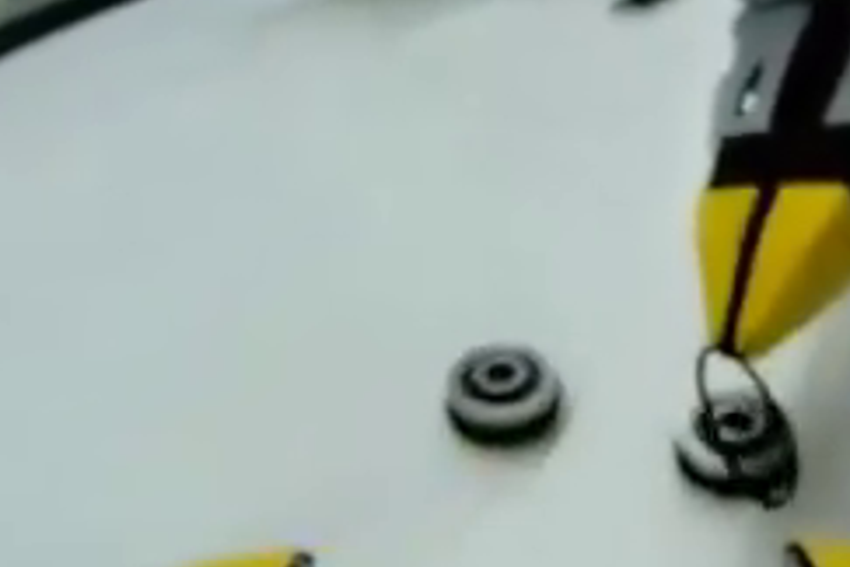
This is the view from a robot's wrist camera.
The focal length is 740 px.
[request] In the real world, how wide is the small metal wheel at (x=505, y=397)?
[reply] 42mm
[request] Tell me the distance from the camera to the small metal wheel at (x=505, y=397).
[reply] 259mm
